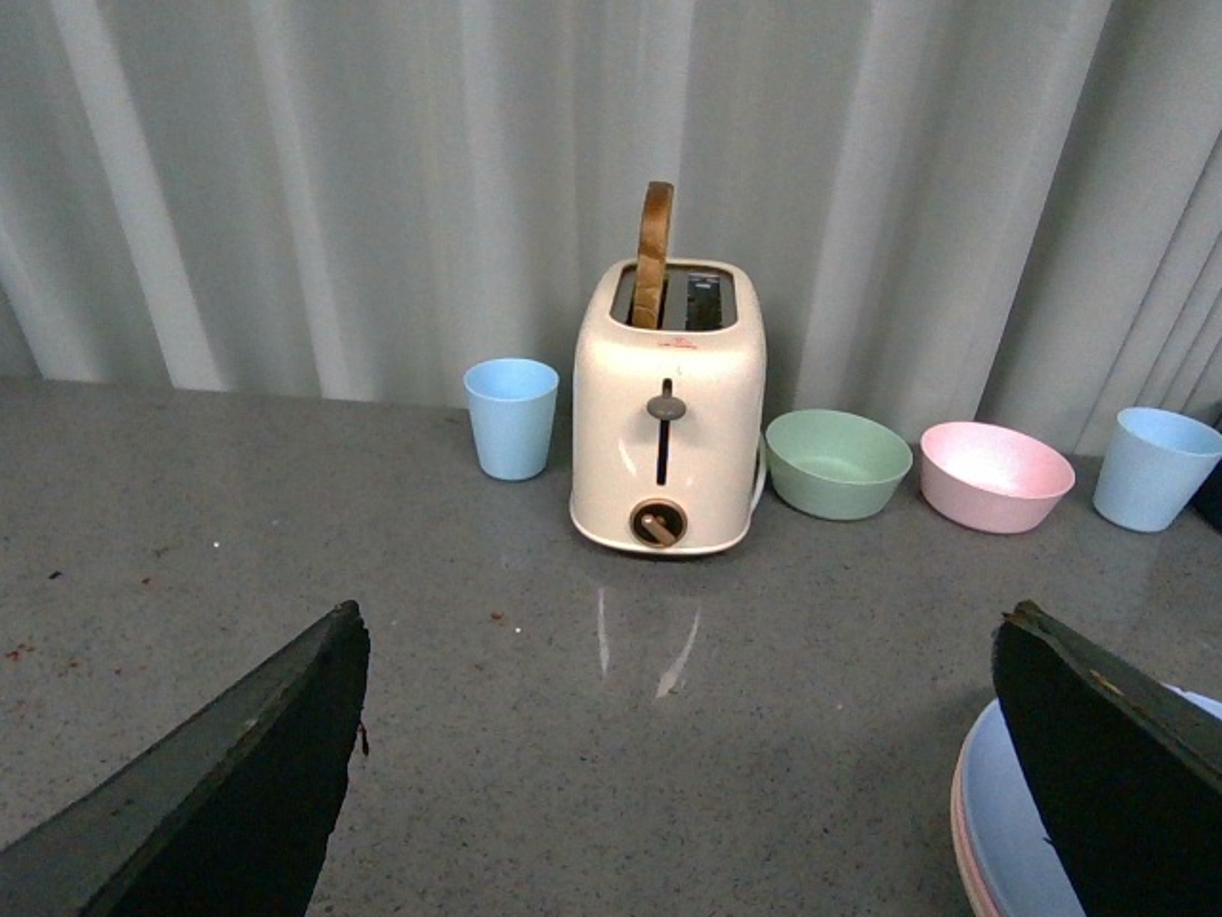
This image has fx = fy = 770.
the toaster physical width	12.4 centimeters
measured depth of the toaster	46.9 centimeters
